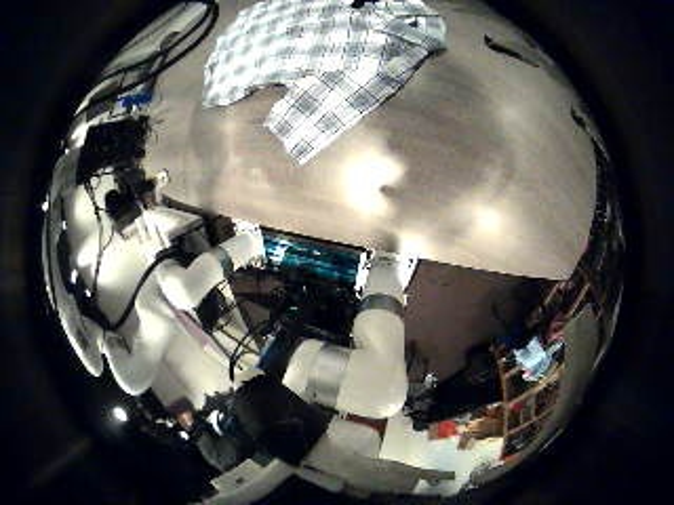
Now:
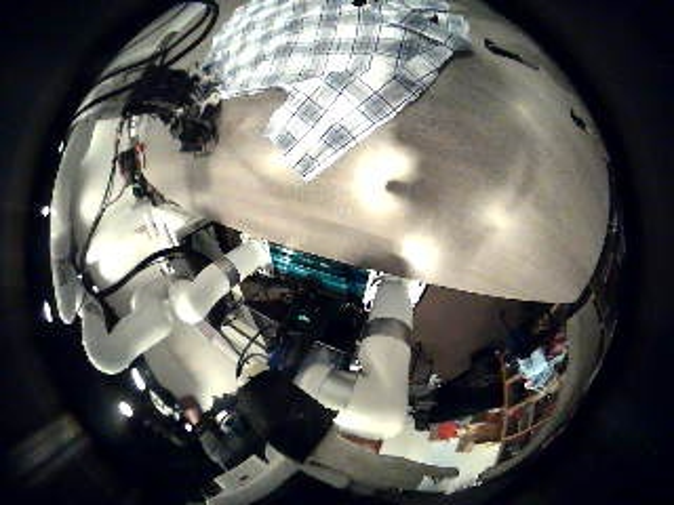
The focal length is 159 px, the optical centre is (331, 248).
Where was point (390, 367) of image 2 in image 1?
[385, 339]
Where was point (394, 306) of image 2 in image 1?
[386, 283]
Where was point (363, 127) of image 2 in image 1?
[352, 115]
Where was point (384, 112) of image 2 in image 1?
[369, 103]
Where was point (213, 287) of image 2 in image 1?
[207, 273]
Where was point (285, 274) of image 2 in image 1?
[278, 265]
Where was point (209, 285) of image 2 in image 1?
[203, 271]
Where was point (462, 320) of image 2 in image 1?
[455, 318]
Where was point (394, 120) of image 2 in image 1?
[379, 110]
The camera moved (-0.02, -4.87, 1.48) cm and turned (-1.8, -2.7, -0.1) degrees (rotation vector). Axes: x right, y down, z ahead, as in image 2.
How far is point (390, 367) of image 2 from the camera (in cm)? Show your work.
Match in image 1: (385, 339)
Lens distortion: too large to triangulate
Estimated depth ≈ 19.4 cm
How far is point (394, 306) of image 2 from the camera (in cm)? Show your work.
Match in image 1: (386, 283)
Lens distortion: small
Corrected for the turn = (386, 283) rotated by (1.8, 2.7, 0.1) degrees = (394, 278)
Shift in y = 278 - 306 = -28 px
Pixels from centre = 278 - 248 = 30 px
Depth = (focal length · move down - pixels from centre · move ahead) / shift = (159 · (-4.87) - 30 · 1.48) / (-28) = (-774.33 - 44.4) / (-28) = -818.73 / (-28) = 29.2 cm
